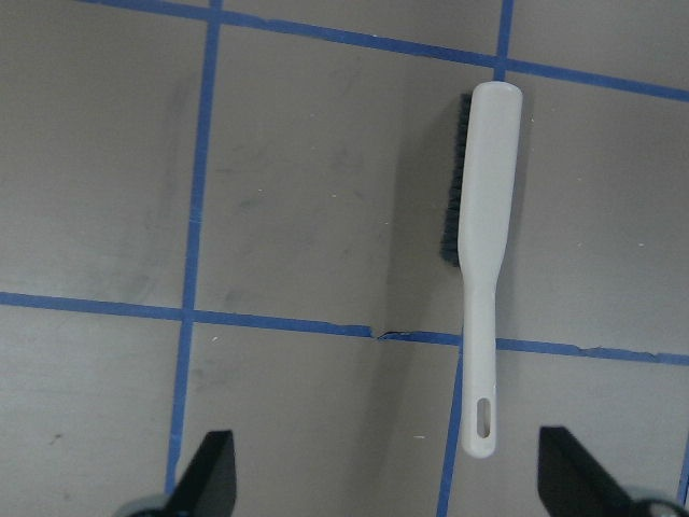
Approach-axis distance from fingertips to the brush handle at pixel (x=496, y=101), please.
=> 0.223 m forward.
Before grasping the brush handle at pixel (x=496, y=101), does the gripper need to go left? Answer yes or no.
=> No.
